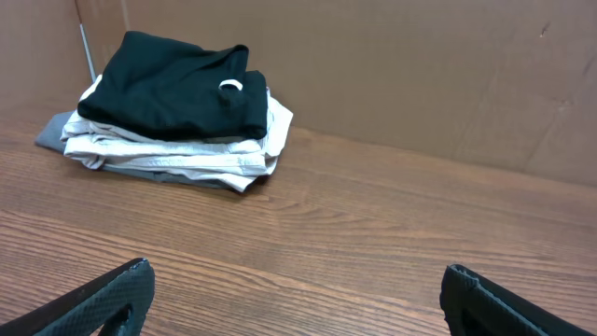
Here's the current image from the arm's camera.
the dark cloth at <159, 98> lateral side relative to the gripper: left
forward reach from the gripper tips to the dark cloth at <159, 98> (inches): 12
